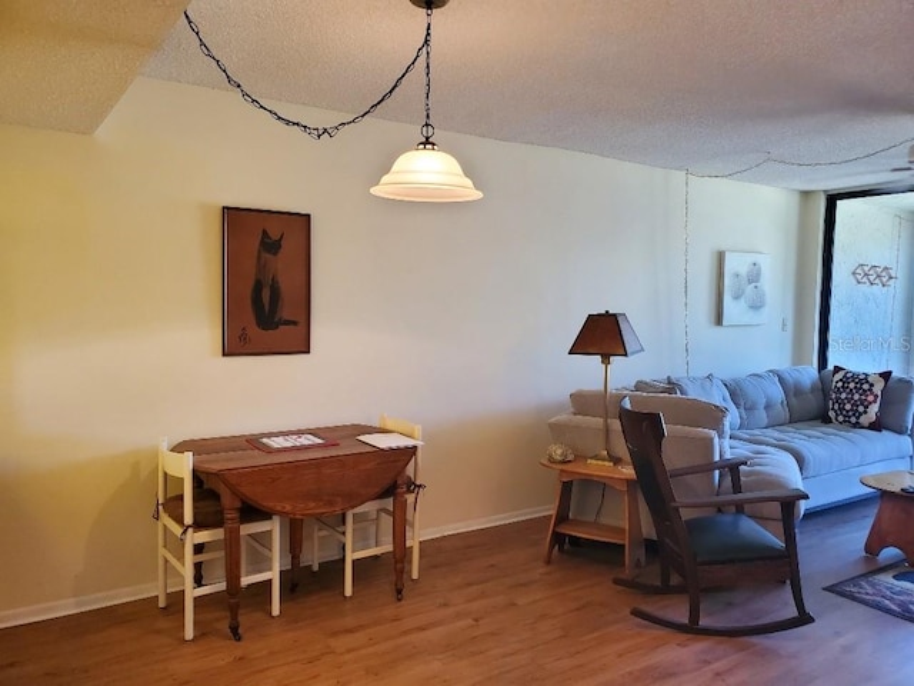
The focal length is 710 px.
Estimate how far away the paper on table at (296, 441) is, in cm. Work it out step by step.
Edge pixels: (261, 443), (323, 438)
Actual span ≈ 27.1 cm
Apparent span = sqrt((323 - 261)^2 + (443 - 438)^2) = 62 px
Depth = focal length * actual span / apparent span = 710 * 27.1 / 62 = 310.3 cm
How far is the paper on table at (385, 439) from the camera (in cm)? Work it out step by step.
Edge pixels: (358, 440), (421, 441)
Actual span ≈ 27.8 cm
Apparent span = sqrt((421 - 358)^2 + (441 - 440)^2) = 63 px
Depth = focal length * actual span / apparent span = 710 * 27.8 / 63 = 313.3 cm
